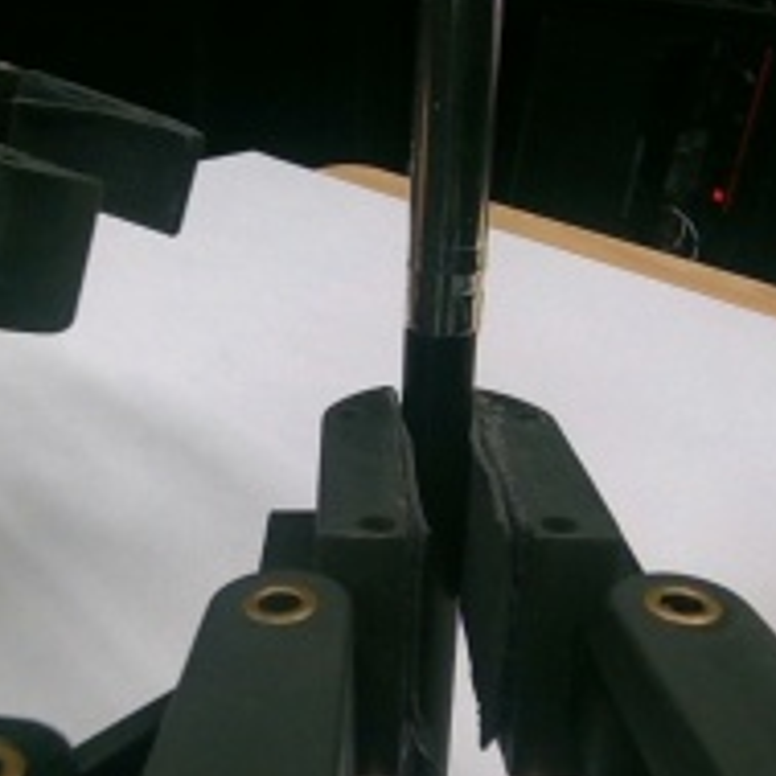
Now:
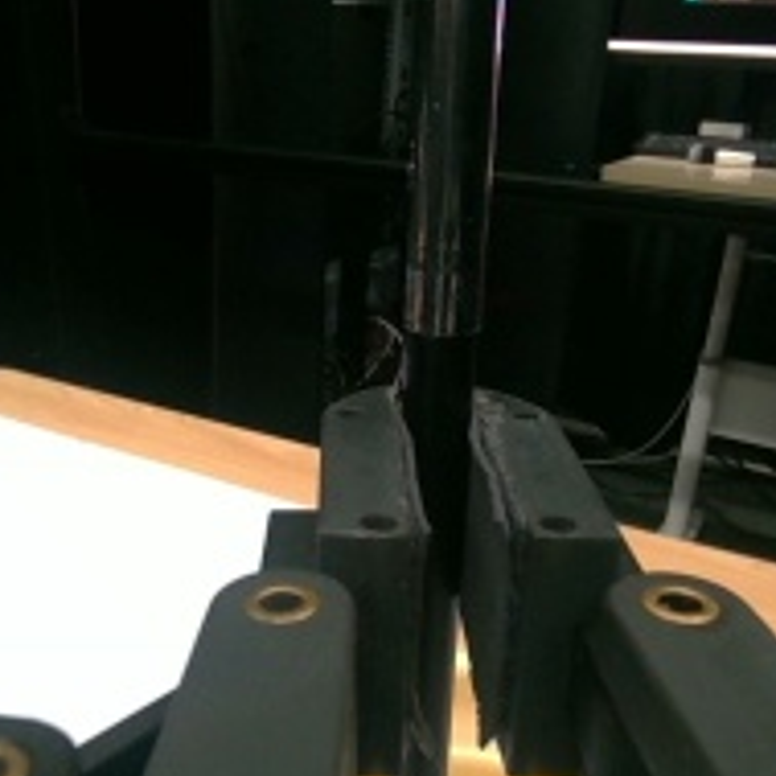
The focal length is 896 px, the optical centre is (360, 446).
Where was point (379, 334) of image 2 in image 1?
[673, 222]
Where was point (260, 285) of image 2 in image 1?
[567, 151]
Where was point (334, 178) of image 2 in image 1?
[689, 26]
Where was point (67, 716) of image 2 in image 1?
hidden
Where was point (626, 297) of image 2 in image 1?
out of view
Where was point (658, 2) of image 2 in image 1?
out of view
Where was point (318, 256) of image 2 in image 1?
[634, 125]
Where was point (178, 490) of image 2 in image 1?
[603, 280]
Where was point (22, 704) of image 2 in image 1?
hidden
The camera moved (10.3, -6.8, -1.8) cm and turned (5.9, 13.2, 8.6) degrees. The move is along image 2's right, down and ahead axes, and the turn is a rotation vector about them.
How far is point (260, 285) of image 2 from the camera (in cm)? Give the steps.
Match in image 1: (567, 151)
Lens distortion: small
With the camera's turn undone = (567, 151) rotated by (-5.9, -13.2, -8.6) degrees = (318, 244)
Disparity in x = 318 - 260 = 58 px
Pixels from centre = 318 - 360 = -42 px
Depth = (focal length × move right - pixels from centre × move ahead) / disparity = (896 × 10.3 - (-42) × (-1.8)) / 58 = (9228.8 - 75.6) / 58 = 9153.2 / 58 = 157.8 cm
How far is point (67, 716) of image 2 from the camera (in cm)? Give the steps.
Match in image 1: hidden, so can't triangulate
Estimated depth ≈ 32.1 cm
